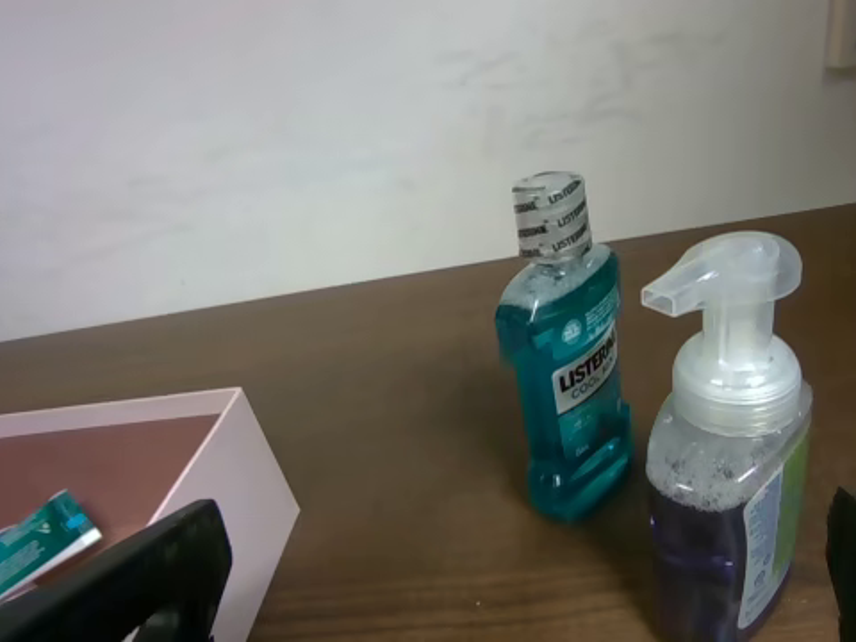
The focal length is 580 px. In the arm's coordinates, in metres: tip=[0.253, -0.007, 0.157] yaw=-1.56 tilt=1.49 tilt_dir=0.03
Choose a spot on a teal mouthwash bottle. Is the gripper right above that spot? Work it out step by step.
Teal mouthwash bottle: pixel (564, 359)
Where the gripper would land: below the image
Offset right in the image ≈ 0.015 m
Offset up in the image ≈ 0.153 m
Image right, in the arm's axes = (cos(yaw), sin(yaw)) = (cos(-1.56), sin(-1.56)) = (0.011, -1.000)
Image up, in the arm's axes = (-sin(yaw), cos(yaw)) = (1.000, 0.011)
Move = offset right × image right + offset up × image up = 0.015 × (0.011, -1.000) + 0.153 × (1.000, 0.011) = (0.153, -0.013) m
Target = tip + move = (0.253, -0.007) + (0.153, -0.013) = (0.406, -0.020) m
Distance to move = √(0.153² + (-0.013)²) = 0.154 m
Lined up (within 0.02 m)? 0.154 ≥ 0.02, so no
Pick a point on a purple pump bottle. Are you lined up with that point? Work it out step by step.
Purple pump bottle: pixel (724, 482)
Where the gripper would land: below the image
Offset right in the image ≈ 0.061 m
Offset up in the image ≈ 0.073 m
Image right, in the arm's axes = (cos(yaw), sin(yaw)) = (cos(-1.56), sin(-1.56)) = (0.011, -1.000)
Image up, in the arm's axes = (-sin(yaw), cos(yaw)) = (1.000, 0.011)
Move = offset right × image right + offset up × image up = 0.061 × (0.011, -1.000) + 0.073 × (1.000, 0.011) = (0.074, -0.060) m
Target = tip + move = (0.253, -0.007) + (0.074, -0.060) = (0.327, -0.067) m
Distance to move = √(0.074² + (-0.060)²) = 0.095 m
Lined up (within 0.02 m)? 0.095 ≥ 0.02, so no
